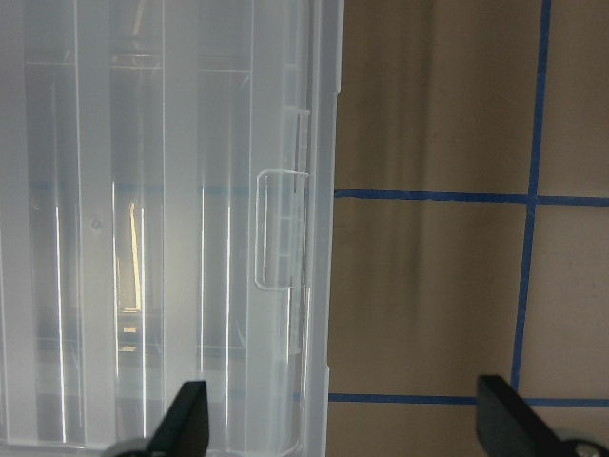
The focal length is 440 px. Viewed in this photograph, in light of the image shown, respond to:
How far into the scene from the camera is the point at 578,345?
0.52 meters

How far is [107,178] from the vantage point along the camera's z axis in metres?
0.39

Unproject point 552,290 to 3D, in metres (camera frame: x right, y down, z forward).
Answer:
(0.284, 0.070, 0.508)

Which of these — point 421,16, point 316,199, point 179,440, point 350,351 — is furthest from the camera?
point 350,351

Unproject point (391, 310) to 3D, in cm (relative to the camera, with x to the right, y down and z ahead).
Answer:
(9.9, 9.3, 51.0)

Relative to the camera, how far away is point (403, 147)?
1.591ft

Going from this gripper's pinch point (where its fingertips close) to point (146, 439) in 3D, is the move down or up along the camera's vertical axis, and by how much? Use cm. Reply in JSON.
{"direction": "down", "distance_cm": 13.6}

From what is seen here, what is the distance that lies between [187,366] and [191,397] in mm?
291

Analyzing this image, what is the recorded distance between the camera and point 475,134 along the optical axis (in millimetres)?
484

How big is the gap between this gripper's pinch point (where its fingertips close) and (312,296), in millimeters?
176

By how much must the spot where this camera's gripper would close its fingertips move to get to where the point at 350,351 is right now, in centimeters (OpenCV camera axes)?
(4.0, 8.4, 35.6)

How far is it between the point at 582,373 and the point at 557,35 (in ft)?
1.27

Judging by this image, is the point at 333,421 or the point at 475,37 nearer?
the point at 475,37

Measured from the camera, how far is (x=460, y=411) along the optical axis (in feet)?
1.73

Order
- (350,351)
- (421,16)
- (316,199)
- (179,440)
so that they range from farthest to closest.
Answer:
1. (350,351)
2. (421,16)
3. (316,199)
4. (179,440)

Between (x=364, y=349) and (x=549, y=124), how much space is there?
0.33m

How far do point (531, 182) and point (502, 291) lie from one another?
128 mm

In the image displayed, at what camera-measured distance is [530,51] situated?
18.60 inches

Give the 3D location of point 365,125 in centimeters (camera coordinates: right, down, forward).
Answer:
(6.6, -11.4, 48.1)

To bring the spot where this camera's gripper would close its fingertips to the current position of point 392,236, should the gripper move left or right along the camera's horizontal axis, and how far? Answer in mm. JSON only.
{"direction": "right", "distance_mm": 86}

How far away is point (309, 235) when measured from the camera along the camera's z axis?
1.087ft

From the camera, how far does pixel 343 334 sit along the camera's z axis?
51.3 centimetres

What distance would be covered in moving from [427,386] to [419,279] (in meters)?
0.13

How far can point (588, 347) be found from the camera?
0.52 metres

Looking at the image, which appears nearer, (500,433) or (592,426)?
(500,433)

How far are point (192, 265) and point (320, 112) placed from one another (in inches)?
7.21
